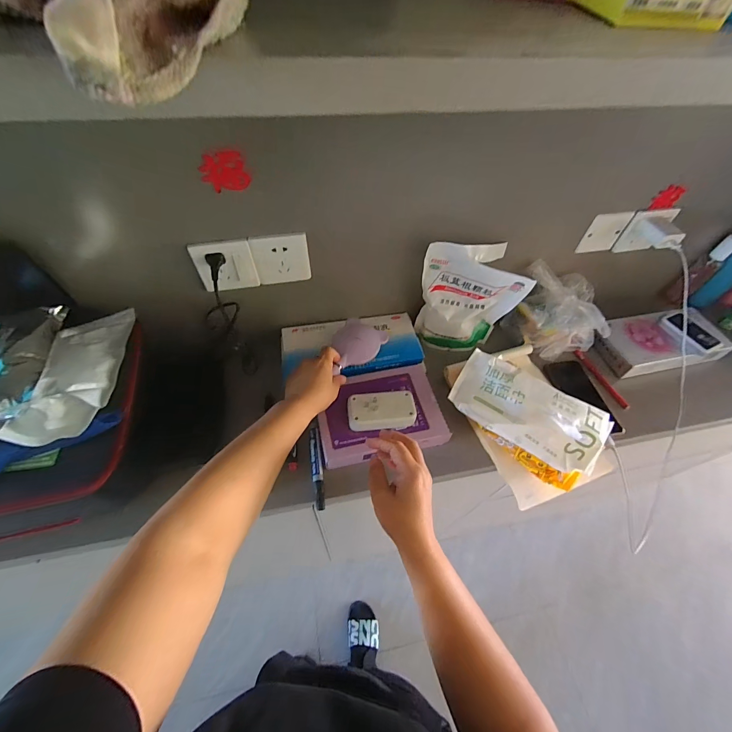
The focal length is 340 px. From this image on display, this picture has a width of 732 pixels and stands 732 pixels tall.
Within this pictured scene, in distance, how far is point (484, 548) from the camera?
1.470 metres

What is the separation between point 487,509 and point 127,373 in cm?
150.2

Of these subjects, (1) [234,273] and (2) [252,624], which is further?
(2) [252,624]

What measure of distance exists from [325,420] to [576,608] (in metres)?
1.449

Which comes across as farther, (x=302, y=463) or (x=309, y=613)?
(x=309, y=613)

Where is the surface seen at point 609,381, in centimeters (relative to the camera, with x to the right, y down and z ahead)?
(53.7, 3.3, 74.6)

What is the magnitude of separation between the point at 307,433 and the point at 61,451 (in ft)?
1.069

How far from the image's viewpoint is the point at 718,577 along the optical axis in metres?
1.400

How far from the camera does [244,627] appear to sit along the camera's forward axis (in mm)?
1247

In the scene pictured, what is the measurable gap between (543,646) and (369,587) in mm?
695

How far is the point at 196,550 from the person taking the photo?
297mm

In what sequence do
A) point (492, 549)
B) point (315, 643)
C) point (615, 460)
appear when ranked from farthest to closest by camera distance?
point (492, 549) → point (315, 643) → point (615, 460)

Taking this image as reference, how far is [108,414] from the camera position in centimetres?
42.5

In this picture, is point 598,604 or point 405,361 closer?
point 405,361

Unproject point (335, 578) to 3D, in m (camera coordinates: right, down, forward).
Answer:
(-0.124, 0.852, 1.357)

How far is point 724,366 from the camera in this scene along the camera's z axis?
0.859m

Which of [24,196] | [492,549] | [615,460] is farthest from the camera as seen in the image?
[492,549]

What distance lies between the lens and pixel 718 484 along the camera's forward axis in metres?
1.615

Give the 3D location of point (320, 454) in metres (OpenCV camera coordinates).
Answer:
(-0.075, 0.147, 0.564)

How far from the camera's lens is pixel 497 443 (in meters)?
0.583

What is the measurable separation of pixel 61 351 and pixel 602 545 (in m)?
1.802

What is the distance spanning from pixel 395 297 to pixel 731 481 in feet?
6.498

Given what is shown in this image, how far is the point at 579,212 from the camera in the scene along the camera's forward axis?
0.789 metres
